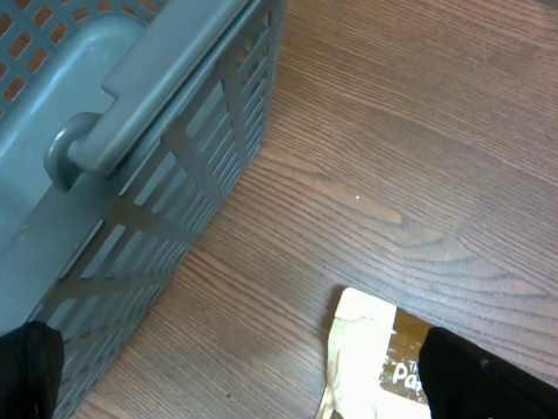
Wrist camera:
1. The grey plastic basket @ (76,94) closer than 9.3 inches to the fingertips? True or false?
false
